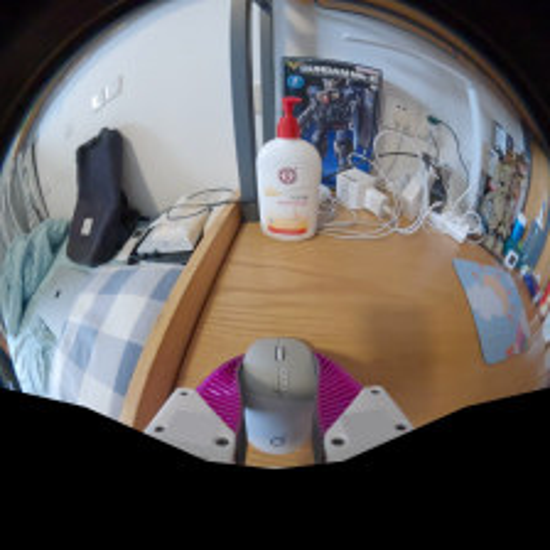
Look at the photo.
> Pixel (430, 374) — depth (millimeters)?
About 169mm
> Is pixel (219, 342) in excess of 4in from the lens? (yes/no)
Yes
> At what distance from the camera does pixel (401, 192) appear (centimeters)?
About 32.6cm
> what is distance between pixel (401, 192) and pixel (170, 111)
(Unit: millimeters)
About 598mm
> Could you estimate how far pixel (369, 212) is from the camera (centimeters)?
About 37.9cm
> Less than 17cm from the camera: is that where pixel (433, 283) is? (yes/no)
No
